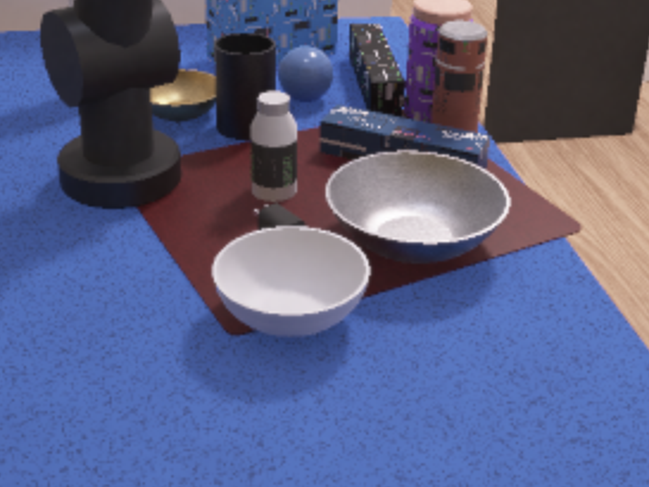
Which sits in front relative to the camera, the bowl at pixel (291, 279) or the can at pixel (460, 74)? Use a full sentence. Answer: The nearer to the camera, of the bowl at pixel (291, 279) and the can at pixel (460, 74), is the bowl.
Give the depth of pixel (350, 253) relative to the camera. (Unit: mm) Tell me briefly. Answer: Pixel (350, 253) has a depth from the camera of 850 mm.
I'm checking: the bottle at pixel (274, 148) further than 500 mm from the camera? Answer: Yes
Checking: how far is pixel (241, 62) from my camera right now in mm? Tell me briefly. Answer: Pixel (241, 62) lies at roughly 1059 mm from the camera.
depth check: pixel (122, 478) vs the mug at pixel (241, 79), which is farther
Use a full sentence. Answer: Of pixel (122, 478) and the mug at pixel (241, 79), the camera is farther from the mug at pixel (241, 79).
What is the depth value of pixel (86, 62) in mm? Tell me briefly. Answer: Along the camera's viewing axis, pixel (86, 62) is 892 mm out.
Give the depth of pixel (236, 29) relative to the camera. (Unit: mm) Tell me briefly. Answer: Measured from the camera, pixel (236, 29) is 1243 mm away.
